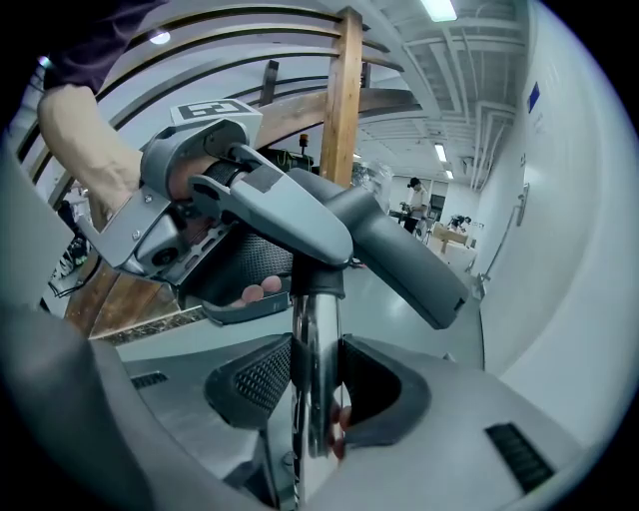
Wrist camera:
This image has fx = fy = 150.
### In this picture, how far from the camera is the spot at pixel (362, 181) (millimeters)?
About 1299 mm from the camera.

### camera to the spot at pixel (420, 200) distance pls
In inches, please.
103.1 in, roughly.

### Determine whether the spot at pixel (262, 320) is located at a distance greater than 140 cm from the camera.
no

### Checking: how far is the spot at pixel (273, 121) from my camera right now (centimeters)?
Its depth is about 61.8 cm.

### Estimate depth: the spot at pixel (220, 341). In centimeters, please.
64.3 cm from the camera.

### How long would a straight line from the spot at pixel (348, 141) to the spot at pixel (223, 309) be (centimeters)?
Looks like 123.8 cm.

